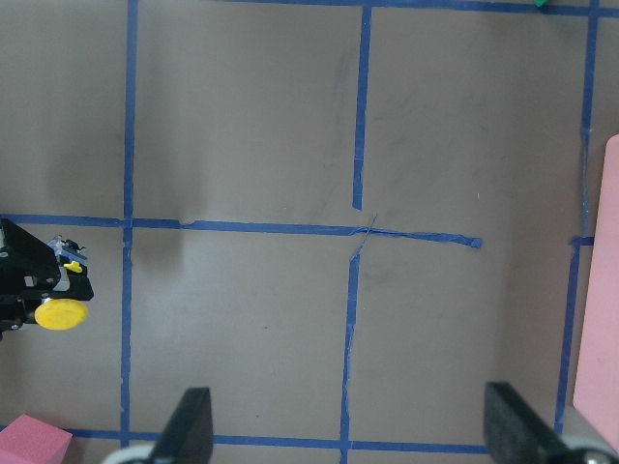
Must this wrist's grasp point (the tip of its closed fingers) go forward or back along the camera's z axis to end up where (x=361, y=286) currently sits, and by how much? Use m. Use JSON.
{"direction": "forward", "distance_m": 0.323}

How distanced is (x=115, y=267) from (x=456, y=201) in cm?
37.0

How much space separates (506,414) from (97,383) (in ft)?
1.579

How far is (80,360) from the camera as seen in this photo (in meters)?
0.492

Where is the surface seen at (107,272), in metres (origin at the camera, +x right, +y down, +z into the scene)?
(-0.218, 0.042, 0.483)

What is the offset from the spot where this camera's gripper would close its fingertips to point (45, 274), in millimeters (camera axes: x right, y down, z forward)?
(-217, -26, 185)

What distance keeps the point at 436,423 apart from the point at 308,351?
0.164 meters

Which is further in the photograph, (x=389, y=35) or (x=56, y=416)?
(x=56, y=416)

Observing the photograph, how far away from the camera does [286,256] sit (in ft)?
1.578

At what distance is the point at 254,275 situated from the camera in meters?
0.483

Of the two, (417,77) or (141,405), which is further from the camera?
(141,405)

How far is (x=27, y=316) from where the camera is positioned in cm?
37.4

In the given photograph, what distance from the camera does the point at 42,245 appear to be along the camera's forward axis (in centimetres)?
35.8

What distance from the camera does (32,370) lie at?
49.3 centimetres

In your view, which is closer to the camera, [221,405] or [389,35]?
[389,35]

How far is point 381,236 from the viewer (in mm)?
479

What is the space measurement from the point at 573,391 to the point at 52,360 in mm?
573

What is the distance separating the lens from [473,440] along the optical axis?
0.497 m

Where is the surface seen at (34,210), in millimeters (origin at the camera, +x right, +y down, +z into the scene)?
(-295, -25, 477)

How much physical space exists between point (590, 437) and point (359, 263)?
32.5cm

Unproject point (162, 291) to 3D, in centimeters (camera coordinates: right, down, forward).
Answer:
(-16.1, 6.3, 48.5)

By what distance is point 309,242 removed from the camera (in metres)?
0.480

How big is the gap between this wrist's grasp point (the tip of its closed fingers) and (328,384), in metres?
0.349

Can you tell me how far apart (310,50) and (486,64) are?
0.599 feet

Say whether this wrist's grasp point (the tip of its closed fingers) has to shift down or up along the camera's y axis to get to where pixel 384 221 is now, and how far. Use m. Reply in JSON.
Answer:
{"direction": "up", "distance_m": 0.070}
